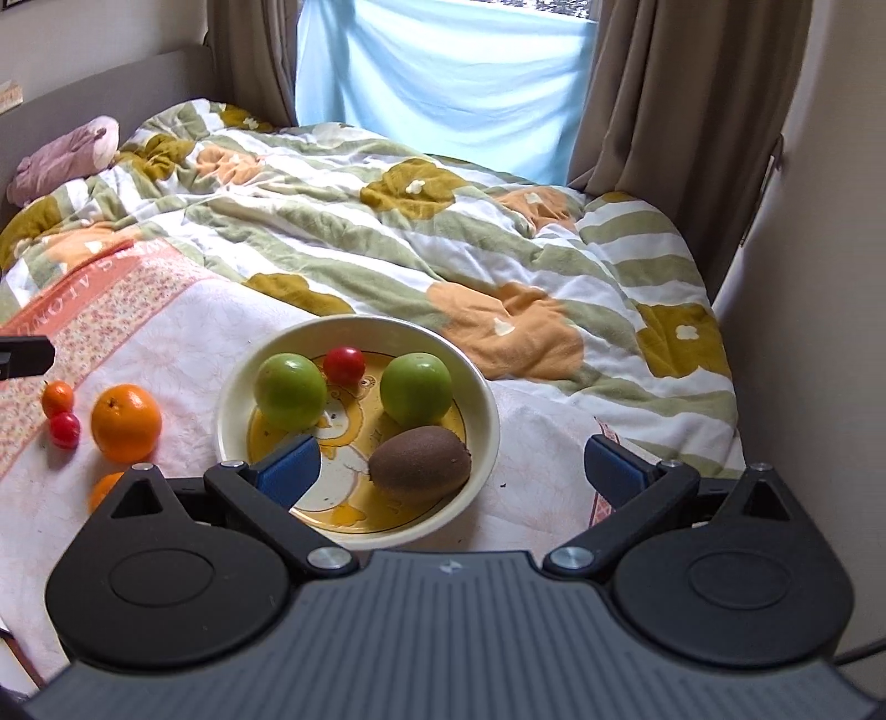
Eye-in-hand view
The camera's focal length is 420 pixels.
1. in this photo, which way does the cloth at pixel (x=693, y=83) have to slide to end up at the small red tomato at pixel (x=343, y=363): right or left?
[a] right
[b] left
[b]
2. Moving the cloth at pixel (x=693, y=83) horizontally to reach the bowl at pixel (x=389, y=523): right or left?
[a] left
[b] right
[a]
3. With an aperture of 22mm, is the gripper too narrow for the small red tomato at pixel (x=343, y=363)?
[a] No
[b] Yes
[b]
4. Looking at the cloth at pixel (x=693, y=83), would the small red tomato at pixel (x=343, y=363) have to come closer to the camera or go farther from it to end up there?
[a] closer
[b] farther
[b]
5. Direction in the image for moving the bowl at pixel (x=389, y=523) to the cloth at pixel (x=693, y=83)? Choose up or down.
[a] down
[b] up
[b]
